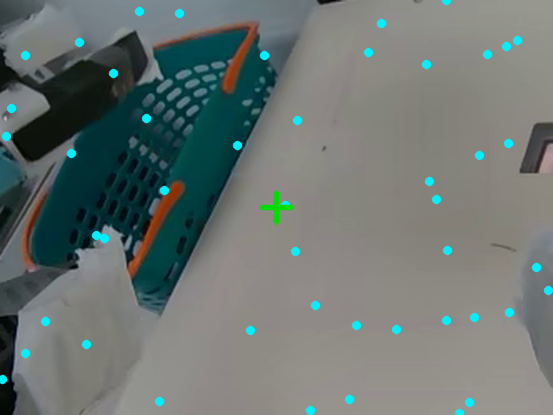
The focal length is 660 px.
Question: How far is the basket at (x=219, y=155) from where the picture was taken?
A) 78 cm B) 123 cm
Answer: A) 78 cm

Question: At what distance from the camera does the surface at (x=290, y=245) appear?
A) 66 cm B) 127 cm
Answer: A) 66 cm

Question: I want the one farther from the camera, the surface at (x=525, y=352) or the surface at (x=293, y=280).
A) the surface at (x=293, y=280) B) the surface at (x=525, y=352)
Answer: A) the surface at (x=293, y=280)

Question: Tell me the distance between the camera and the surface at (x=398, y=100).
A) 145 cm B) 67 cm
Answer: B) 67 cm

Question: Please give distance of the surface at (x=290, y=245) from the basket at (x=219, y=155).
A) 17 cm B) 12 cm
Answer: A) 17 cm

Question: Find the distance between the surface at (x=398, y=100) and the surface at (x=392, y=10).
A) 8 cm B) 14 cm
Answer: B) 14 cm

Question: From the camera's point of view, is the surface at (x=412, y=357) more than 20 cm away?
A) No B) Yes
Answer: B) Yes

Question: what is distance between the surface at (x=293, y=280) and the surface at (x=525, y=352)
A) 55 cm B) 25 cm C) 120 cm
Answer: B) 25 cm

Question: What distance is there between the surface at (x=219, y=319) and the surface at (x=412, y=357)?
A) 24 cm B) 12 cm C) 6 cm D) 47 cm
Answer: A) 24 cm

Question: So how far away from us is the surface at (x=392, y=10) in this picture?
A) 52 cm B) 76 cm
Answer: B) 76 cm

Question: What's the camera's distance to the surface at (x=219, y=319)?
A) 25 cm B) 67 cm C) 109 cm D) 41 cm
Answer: B) 67 cm

